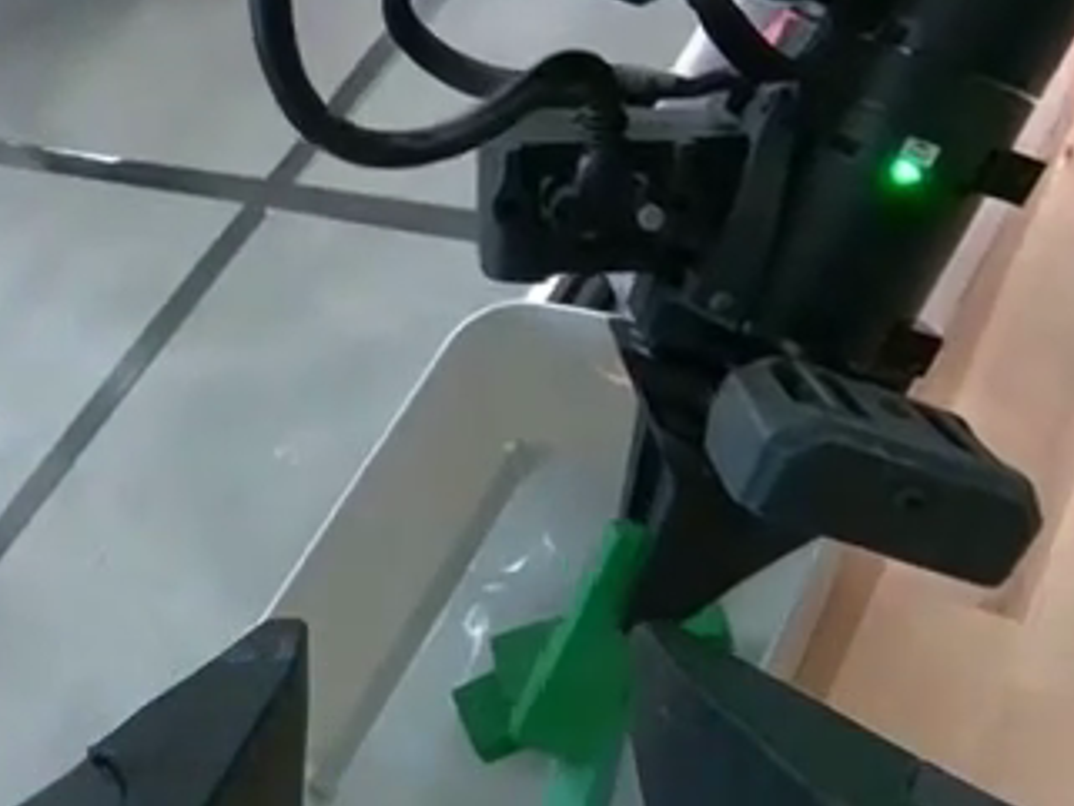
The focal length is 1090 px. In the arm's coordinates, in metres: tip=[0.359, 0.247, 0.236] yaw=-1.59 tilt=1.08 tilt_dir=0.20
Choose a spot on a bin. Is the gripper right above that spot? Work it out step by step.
Bin: at (416, 576)
Where the gripper would land: below the image
Gap right in the image ≈ -0.087 m
Gap up in the image ≈ 0.173 m
Image right, in the arm's axes = (cos(yaw), sin(yaw)) = (cos(-1.59), sin(-1.59)) = (-0.019, -1.000)
Image up, in the arm's axes = (-sin(yaw), cos(yaw)) = (1.000, -0.019)
Move = gap right × image right + gap up × image up = -0.087 × (-0.019, -1.000) + 0.173 × (1.000, -0.019) = (0.175, 0.084) m
Target = tip + move = (0.359, 0.247) + (0.175, 0.084) = (0.534, 0.331) m
Length of the move = √(0.175² + 0.084²) = 0.194 m
Lined up (within 0.02 m)? 0.194 ≥ 0.02, so no
